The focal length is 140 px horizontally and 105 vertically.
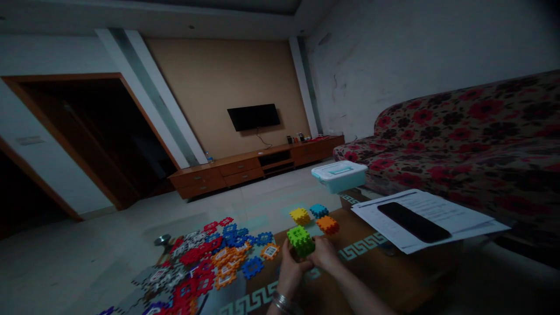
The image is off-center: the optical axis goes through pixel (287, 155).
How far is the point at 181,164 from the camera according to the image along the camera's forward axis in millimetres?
2109

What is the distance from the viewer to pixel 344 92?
197.5 centimetres

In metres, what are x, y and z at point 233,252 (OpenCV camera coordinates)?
(-0.167, 0.398, 0.428)

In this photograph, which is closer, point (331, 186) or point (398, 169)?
point (331, 186)

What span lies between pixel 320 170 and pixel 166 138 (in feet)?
6.978

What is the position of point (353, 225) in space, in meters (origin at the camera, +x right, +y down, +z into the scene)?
(0.364, 0.513, 0.754)

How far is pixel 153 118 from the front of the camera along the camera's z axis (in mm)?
1692

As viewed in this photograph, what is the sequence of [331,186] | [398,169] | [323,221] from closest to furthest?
[323,221], [331,186], [398,169]

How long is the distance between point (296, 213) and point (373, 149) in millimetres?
1155

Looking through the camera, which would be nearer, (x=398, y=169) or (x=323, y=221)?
(x=323, y=221)

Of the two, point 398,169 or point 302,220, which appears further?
point 398,169

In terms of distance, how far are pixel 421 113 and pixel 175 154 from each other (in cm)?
289.3

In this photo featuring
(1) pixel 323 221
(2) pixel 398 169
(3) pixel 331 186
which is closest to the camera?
(1) pixel 323 221

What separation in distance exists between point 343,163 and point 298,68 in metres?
2.336

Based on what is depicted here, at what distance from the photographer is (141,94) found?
1.544m

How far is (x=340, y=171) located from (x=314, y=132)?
2196mm

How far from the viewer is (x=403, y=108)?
4.280 ft

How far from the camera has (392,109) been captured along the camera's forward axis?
140.4 centimetres

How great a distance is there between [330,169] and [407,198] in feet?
1.091

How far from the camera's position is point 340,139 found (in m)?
2.538

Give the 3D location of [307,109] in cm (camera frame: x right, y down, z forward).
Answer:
(38.0, -109.7, 252.5)

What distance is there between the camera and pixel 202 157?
2.087m

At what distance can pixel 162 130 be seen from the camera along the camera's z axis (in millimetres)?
1775
